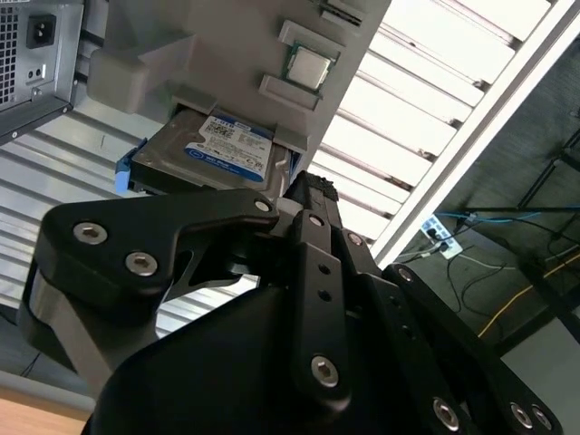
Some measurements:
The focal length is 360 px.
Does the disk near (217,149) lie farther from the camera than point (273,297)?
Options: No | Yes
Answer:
Yes
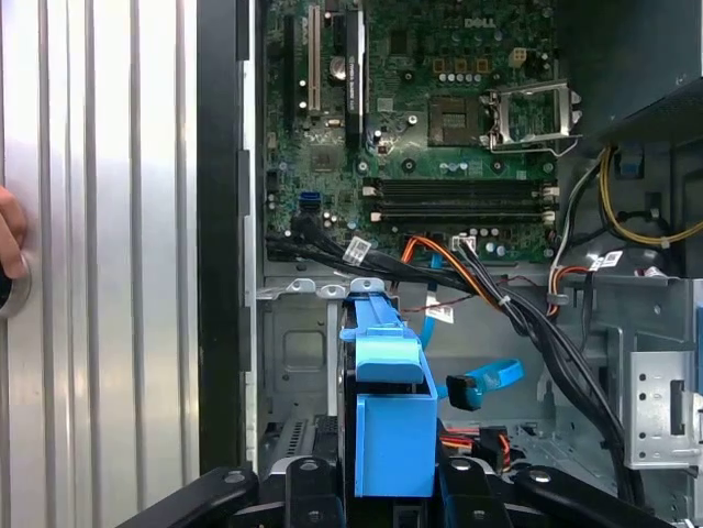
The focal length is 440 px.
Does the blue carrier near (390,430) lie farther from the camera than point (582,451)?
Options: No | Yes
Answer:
No
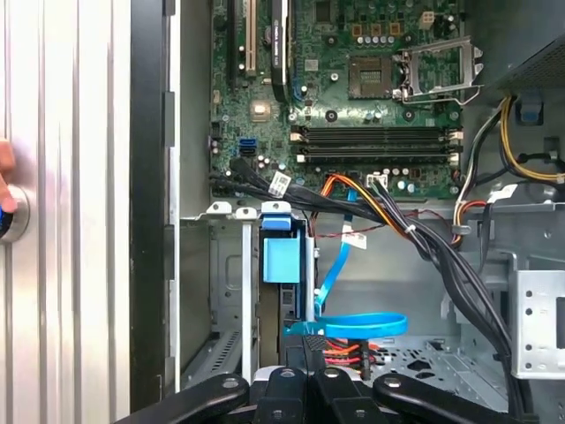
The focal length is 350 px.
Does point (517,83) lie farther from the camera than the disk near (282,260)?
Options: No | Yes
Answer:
Yes
